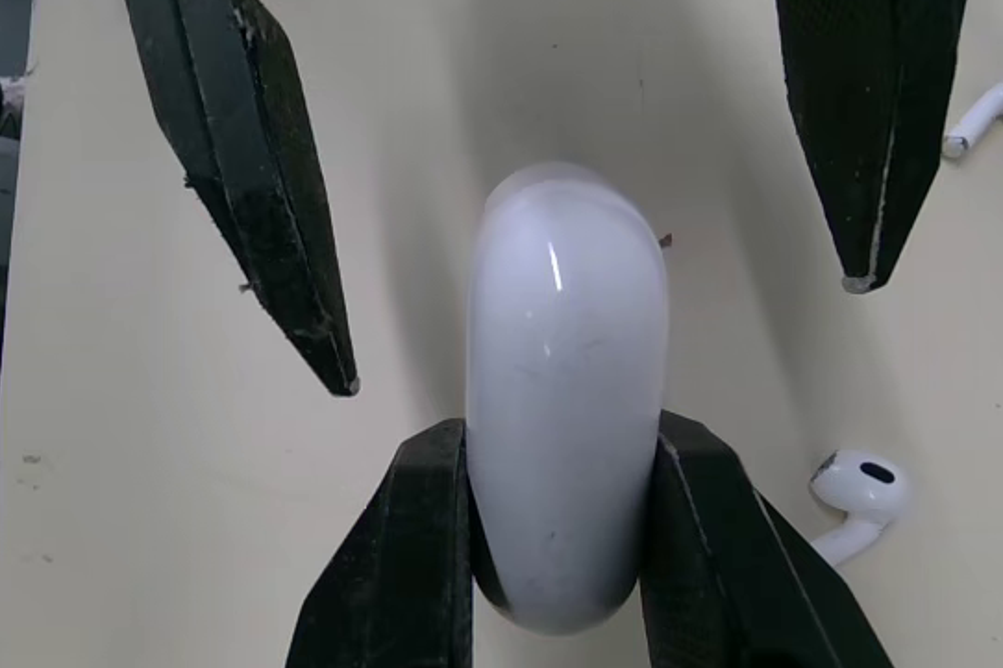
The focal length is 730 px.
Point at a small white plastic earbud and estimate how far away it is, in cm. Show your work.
Pixel: (857, 482)
Opposite edges: (818, 468), (880, 534)
Apparent size = √((880 - 818)² + (534 - 468)²) = 91 px
True size ≈ 1.9 cm
Depth = focal length · true size / apparent size = 730 · 1.9 / 91 = 15.2 cm
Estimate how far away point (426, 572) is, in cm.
6.5
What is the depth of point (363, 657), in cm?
6.1
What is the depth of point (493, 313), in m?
0.074
